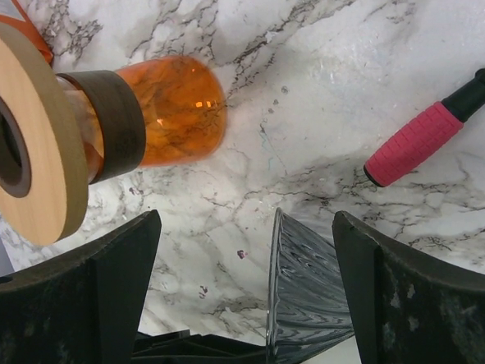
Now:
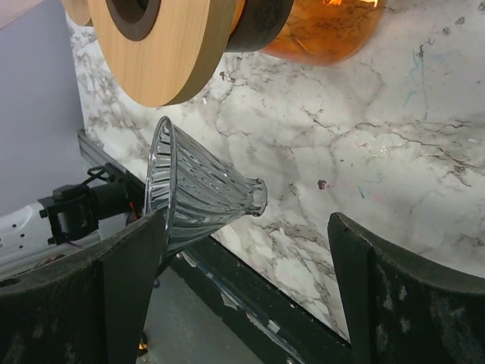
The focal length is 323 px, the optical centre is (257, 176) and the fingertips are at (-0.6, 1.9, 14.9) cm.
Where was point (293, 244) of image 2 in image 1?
[241, 318]
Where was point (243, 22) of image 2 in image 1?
[108, 156]
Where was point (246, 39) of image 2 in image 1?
[117, 165]
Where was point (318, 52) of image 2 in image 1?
[195, 150]
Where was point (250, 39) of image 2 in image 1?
[121, 165]
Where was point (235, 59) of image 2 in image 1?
[137, 174]
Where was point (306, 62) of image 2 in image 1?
[190, 160]
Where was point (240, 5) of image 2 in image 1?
[100, 146]
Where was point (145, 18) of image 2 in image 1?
[24, 179]
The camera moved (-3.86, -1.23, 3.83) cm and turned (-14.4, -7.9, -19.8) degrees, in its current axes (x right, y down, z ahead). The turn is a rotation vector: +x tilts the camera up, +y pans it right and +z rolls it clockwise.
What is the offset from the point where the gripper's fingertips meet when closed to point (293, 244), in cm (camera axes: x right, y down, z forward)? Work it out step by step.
Match in image 1: (241, 318)
Lens distortion: small
Corrected for the turn = (241, 318) rotated by (14.4, 7.9, 19.8) degrees = (254, 225)
Shift in x = 254 - 293 = -39 px
Pixels from centre = 254 - 257 = -3 px
Depth = (focal length * move right - pixels from centre * move ahead) / shift = (323 * (-3.86) - (-3) * 3.83) / (-39) = (-1246.78 - (-11.49)) / (-39) = -1235.29 / (-39) = 31.7 cm
Right of the camera = (x - centre x) * depth / focal length = (293 - 257) * 31.7 / 323 = 3.5 cm
Down from the camera = (y - centre y) * depth / focal length = (244 - 176) * 31.7 / 323 = 6.7 cm
Offset = (right, down, depth) - fingertips = (3.5, 6.7, 31.7) - (-0.6, 1.9, 14.9) = (4.1, 4.8, 16.8) cm
Between the fingers? no
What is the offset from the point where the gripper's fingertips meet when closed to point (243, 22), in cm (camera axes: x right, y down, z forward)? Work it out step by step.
Match in image 1: (108, 156)
Lens distortion: small
Corrected for the turn = (108, 156) rotated by (14.4, 7.9, 19.8) degrees = (180, 32)
Shift in x = 180 - 243 = -63 px
Pixels from centre = 180 - 257 = -77 px
Depth = (focal length * move right - pixels from centre * move ahead) / shift = (323 * (-3.86) - (-77) * 3.83) / (-63) = (-1246.78 - (-294.91)) / (-63) = -951.87 / (-63) = 15.1 cm
Right of the camera = (x - centre x) * depth / focal length = (243 - 257) * 15.1 / 323 = -0.7 cm
Down from the camera = (y - centre y) * depth / focal length = (22 - 176) * 15.1 / 323 = -7.2 cm
Offset = (right, down, depth) - fingertips = (-0.7, -7.2, 15.1) - (-0.6, 1.9, 14.9) = (-0.1, -9.1, 0.2) cm
Between the fingers? no
